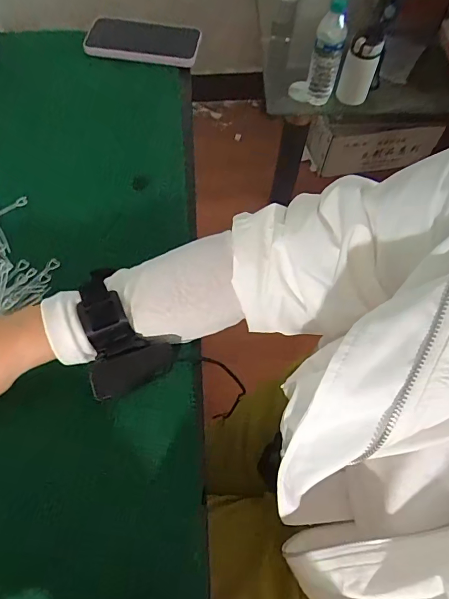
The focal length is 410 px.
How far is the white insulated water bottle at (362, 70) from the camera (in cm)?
97.9
